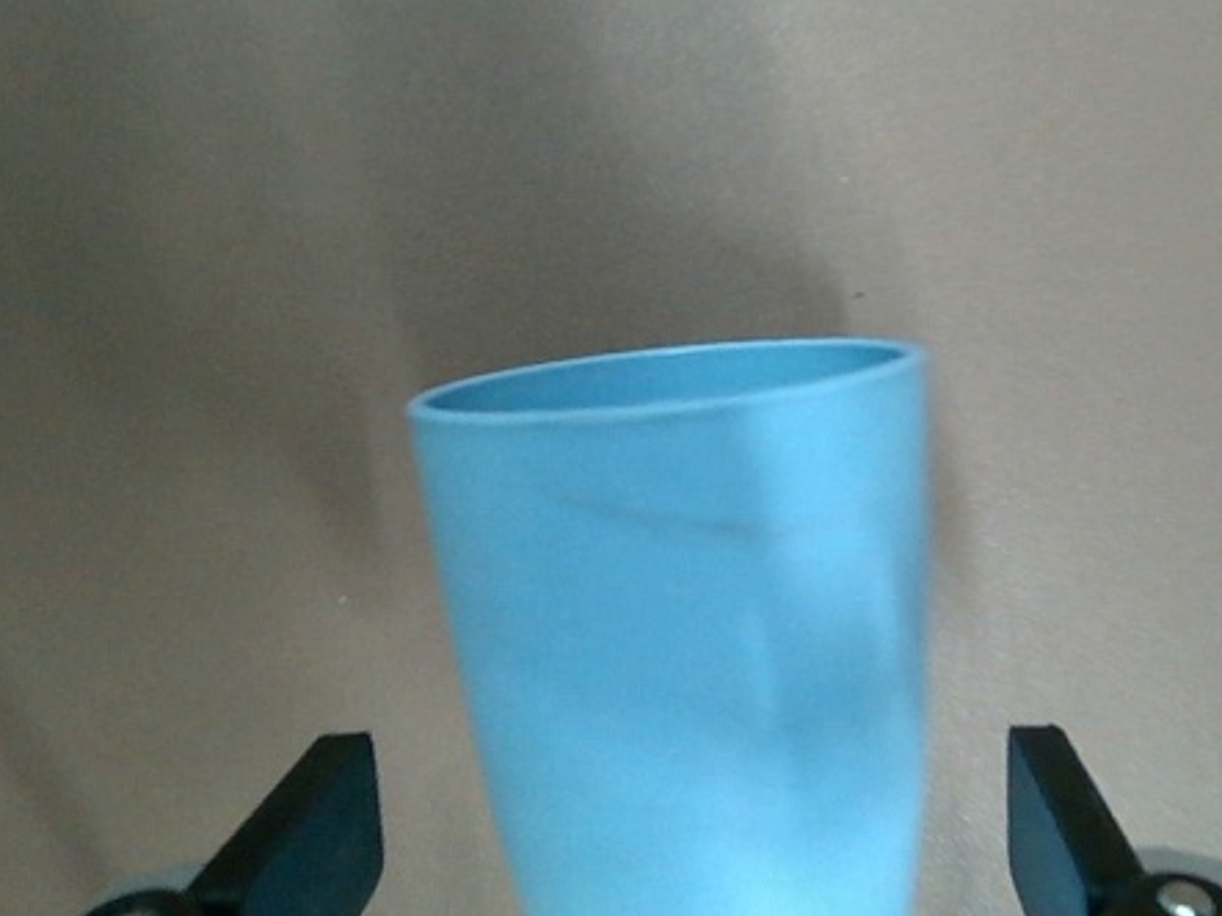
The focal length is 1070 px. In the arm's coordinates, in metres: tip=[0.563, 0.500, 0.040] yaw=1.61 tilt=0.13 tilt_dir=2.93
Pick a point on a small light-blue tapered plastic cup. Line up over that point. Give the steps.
Small light-blue tapered plastic cup: at (682, 533)
Going straight down, the gripper lands at: (695, 746)
Error right in the image ≈ -0.002 m
Error up in the image ≈ 0.035 m
Image right, in the arm's axes = (cos(yaw), sin(yaw)) = (cos(1.61), sin(1.61)) = (-0.039, 0.999)
Image up, in the arm's axes = (-sin(yaw), cos(yaw)) = (-0.999, -0.039)
Move = error right × image right + error up × image up = -0.002 × (-0.039, 0.999) + 0.035 × (-0.999, -0.039) = (-0.035, -0.003) m
Goal = tip + move = (0.563, 0.500) + (-0.035, -0.003) = (0.528, 0.497) m
Distance to move = √((-0.035)² + (-0.003)²) = 0.035 m
Lined up to begin with (within 0.02 m)? 0.035 ≥ 0.02, so no
